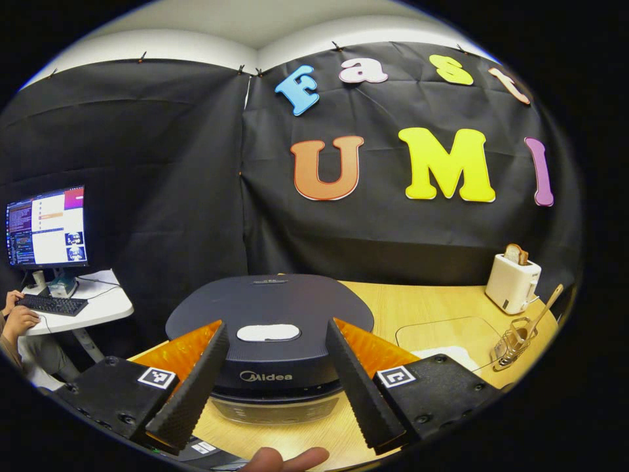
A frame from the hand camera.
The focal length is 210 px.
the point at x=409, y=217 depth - 0.673 m
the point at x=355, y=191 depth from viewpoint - 0.753 m
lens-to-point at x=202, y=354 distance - 0.085 m
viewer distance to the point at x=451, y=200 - 0.589 m
